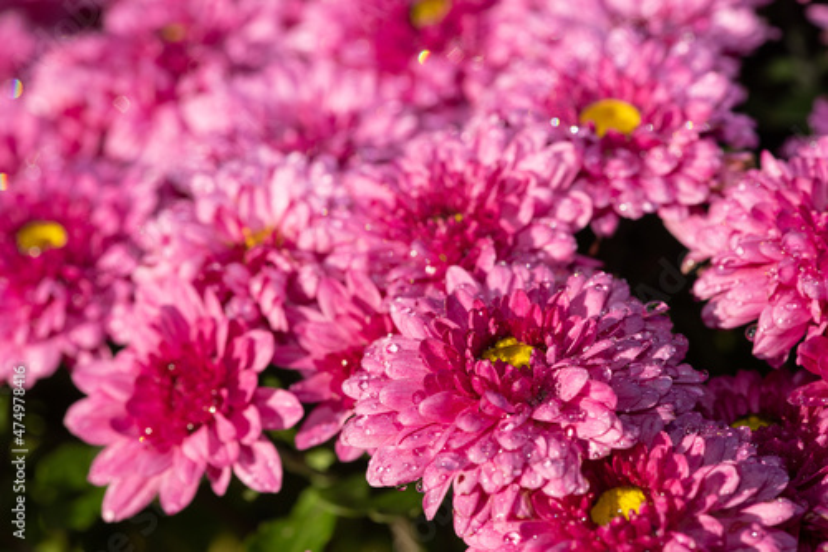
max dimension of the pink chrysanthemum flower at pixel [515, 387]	54 millimetres.
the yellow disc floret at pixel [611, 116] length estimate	12 millimetres.
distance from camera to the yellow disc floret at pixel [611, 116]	245 millimetres.
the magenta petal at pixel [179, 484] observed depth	213 millimetres.
